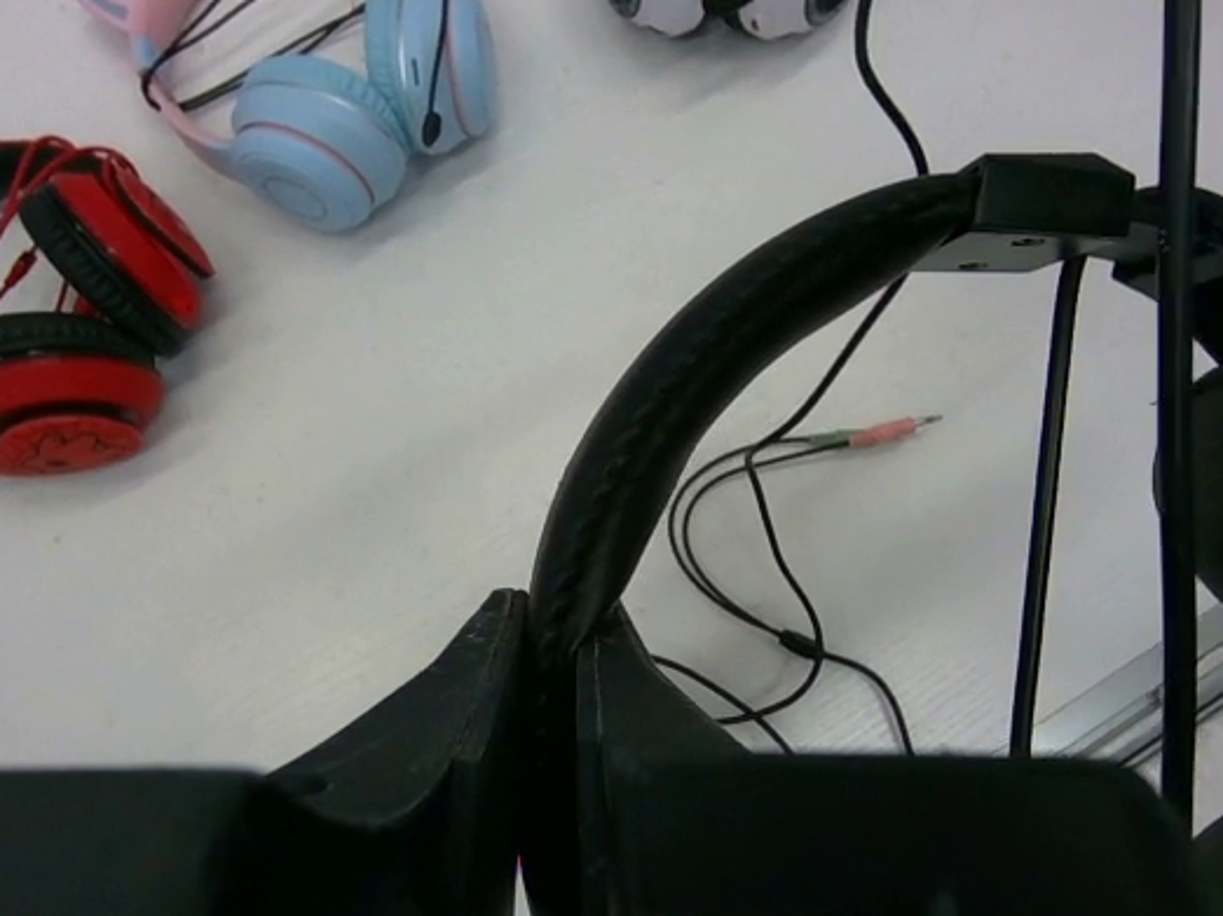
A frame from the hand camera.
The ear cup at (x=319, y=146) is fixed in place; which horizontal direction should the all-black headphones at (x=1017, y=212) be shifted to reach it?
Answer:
left
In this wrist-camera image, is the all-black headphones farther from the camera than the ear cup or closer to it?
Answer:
closer
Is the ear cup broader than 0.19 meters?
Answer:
No
